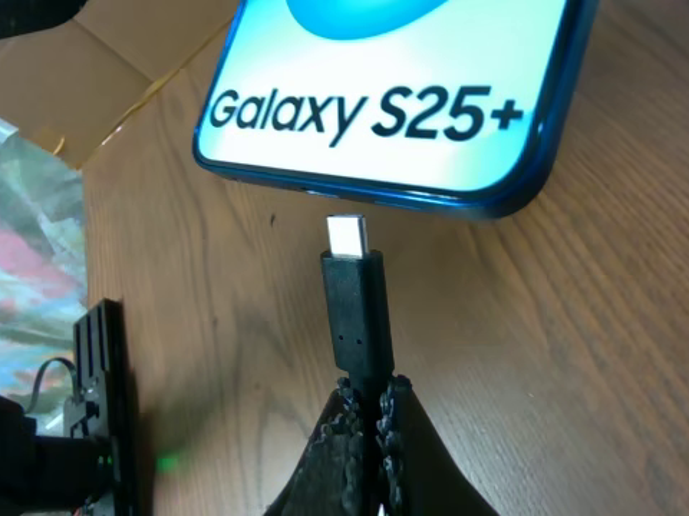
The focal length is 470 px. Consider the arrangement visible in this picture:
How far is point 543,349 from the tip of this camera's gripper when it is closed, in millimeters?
246

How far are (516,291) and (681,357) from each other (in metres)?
0.104

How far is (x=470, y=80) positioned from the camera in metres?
0.073

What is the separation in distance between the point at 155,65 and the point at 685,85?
0.723 meters

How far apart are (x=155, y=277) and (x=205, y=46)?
15.91 inches

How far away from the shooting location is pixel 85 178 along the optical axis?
0.795 m

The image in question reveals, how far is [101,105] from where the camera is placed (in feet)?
2.539

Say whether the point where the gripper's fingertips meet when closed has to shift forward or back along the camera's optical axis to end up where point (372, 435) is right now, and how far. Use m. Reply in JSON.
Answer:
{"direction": "back", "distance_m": 0.017}

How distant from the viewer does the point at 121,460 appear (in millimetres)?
447

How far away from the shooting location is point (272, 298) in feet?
1.489

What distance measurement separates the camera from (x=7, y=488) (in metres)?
0.357

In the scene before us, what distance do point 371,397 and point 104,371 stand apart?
19.72 inches

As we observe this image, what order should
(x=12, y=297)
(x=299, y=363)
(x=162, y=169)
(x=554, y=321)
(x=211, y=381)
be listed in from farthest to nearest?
(x=12, y=297) → (x=162, y=169) → (x=211, y=381) → (x=299, y=363) → (x=554, y=321)

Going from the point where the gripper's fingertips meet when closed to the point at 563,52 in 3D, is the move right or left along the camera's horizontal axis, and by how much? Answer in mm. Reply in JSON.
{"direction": "right", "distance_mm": 30}

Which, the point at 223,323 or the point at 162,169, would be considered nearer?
the point at 223,323

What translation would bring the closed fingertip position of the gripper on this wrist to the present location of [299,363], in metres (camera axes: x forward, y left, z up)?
(0.310, 0.042, -0.057)

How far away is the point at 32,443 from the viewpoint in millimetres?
383

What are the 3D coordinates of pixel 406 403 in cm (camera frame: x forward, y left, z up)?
(8.2, -1.1, -2.6)

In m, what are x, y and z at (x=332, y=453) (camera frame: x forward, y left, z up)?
(0.070, 0.002, -0.030)

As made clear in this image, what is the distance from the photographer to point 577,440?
0.893 ft

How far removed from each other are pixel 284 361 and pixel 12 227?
754mm

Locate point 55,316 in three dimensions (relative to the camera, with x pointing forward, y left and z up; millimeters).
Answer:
(1090, 668, -134)

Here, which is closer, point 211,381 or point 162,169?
point 211,381

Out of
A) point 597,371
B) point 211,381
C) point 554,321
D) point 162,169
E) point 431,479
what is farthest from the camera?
point 162,169

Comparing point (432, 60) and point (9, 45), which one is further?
point (9, 45)

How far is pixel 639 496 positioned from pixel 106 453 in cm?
43.6

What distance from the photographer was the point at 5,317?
1.039 metres
